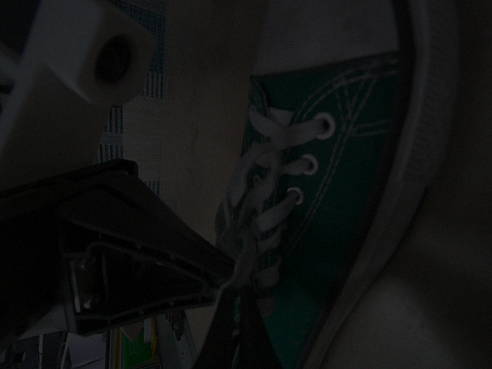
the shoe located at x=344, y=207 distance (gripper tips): 61 millimetres.
